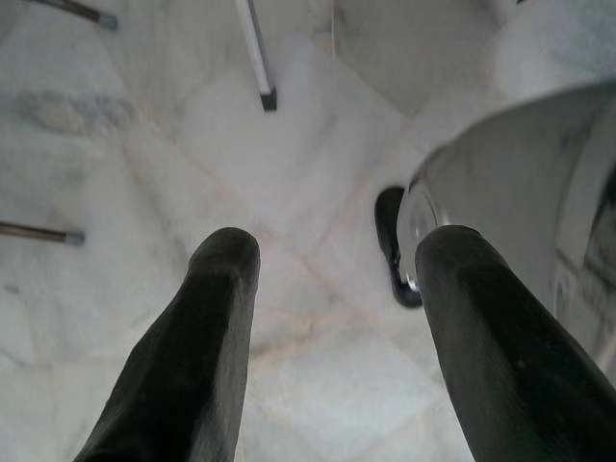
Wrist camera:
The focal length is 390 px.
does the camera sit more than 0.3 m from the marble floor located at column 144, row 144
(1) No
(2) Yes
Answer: 2
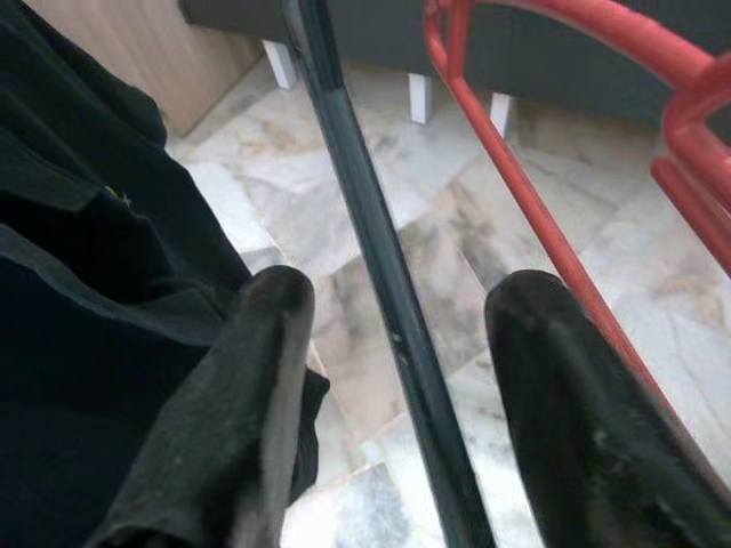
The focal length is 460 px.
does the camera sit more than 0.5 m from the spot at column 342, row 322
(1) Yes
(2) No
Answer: 1
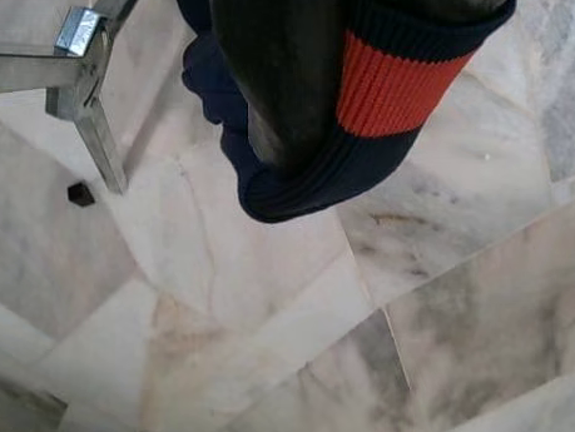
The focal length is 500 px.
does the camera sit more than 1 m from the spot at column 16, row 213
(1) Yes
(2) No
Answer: 2
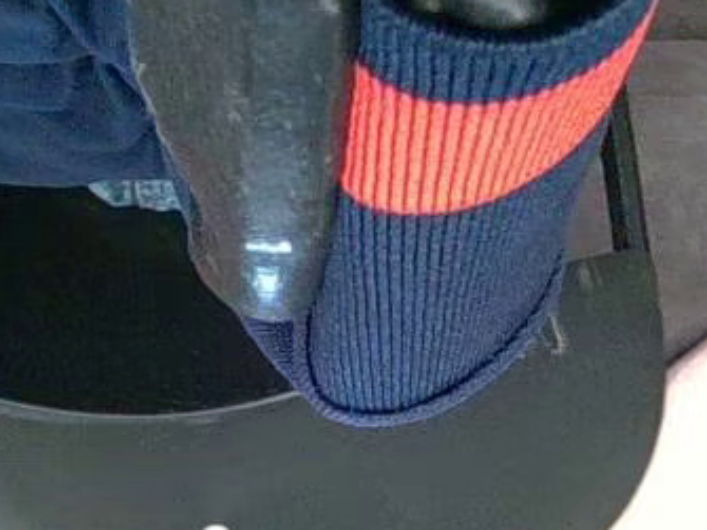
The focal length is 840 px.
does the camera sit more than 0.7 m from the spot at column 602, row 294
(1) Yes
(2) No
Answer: 2
